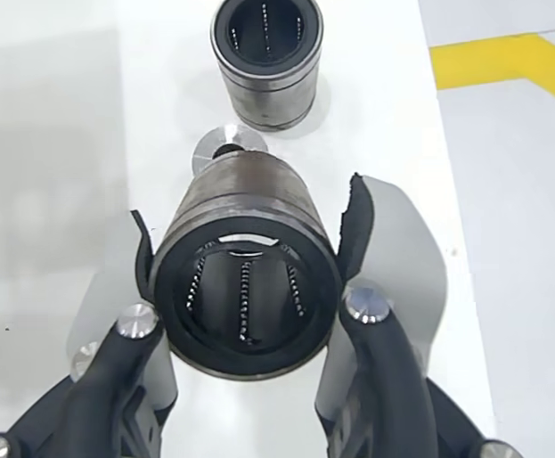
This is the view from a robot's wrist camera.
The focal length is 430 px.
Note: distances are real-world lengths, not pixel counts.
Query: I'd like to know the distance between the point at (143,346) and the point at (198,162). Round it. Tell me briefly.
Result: Estimated: 13 cm.
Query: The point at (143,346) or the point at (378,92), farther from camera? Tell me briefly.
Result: I'd go with the point at (378,92).
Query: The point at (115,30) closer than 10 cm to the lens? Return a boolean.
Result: false
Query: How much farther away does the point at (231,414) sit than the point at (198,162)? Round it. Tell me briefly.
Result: By about 4 cm.
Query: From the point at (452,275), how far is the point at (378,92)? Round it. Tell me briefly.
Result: approx 11 cm
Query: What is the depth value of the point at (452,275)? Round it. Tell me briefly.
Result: Somewhere near 24 cm.
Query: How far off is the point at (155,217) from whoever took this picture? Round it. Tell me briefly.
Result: Somewhere near 25 cm.
